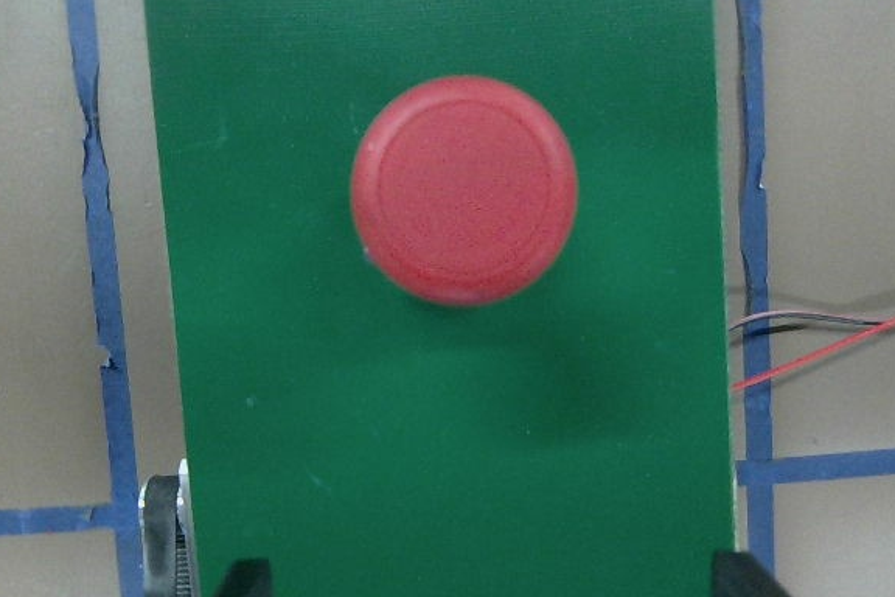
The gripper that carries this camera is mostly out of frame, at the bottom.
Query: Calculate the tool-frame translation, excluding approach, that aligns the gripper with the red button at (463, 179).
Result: Left 5 mm, up 86 mm
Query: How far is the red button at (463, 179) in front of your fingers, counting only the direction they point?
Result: Approximately 13 mm
